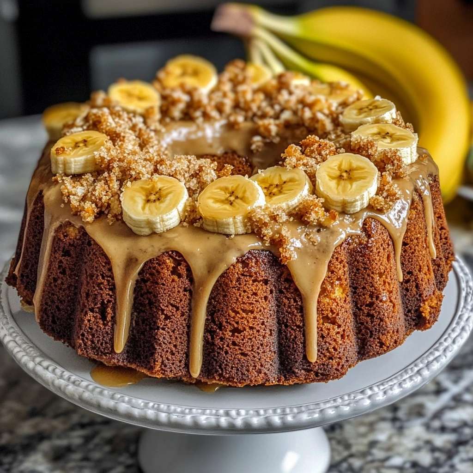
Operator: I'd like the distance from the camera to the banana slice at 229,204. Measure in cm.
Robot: I'd estimate 46.3 centimeters.
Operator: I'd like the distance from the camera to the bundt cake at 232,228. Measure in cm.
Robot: I'd estimate 45.8 centimeters.
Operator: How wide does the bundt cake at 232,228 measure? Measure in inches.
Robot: About 8.0 inches, judging by the image.
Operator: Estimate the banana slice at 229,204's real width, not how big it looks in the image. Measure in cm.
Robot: roughly 3.1 centimeters
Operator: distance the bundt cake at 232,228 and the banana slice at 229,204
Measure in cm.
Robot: roughly 1.2 centimeters
